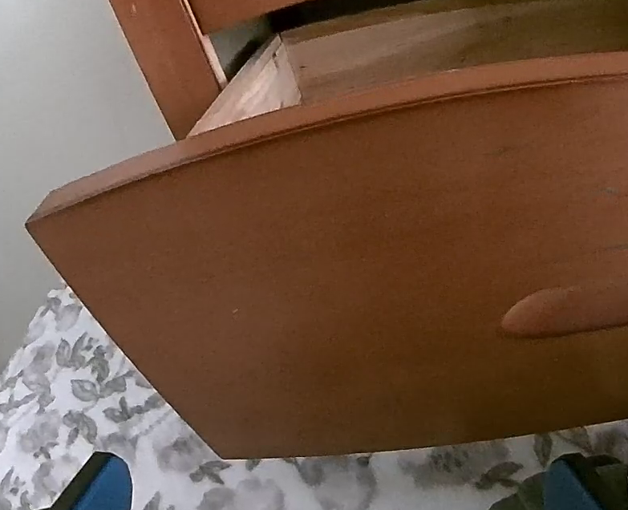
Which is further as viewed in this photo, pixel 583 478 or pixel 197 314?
pixel 197 314

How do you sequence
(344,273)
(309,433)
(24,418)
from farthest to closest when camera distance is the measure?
(24,418) → (309,433) → (344,273)

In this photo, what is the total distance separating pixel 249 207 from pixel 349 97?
0.125 ft

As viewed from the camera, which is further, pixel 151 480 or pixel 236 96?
pixel 151 480

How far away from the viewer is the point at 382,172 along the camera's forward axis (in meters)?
0.117

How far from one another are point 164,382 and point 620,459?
0.925ft

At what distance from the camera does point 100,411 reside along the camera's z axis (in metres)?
0.453

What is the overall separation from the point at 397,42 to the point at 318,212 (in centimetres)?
30.8

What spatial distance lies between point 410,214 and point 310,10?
33.8 centimetres

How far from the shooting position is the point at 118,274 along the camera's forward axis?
14.9 cm

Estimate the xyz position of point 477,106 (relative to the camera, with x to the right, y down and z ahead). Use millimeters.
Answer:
(36, -34, 103)

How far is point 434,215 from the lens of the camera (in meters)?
0.122

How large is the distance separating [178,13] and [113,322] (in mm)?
211

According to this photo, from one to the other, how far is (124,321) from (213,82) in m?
0.198

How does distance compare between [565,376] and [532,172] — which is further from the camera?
[565,376]

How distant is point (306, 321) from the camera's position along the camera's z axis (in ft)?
0.500

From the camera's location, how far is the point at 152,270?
14.7 cm

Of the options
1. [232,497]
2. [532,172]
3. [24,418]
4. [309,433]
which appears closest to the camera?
[532,172]

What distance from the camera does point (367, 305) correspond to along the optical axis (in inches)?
5.70

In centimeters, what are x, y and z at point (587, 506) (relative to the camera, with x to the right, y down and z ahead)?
(5.6, 5.0, 8.0)

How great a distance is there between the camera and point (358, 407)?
17.9 cm

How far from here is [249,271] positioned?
5.60 inches

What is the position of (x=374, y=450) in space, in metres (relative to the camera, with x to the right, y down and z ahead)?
(0.026, 0.084, 0.198)
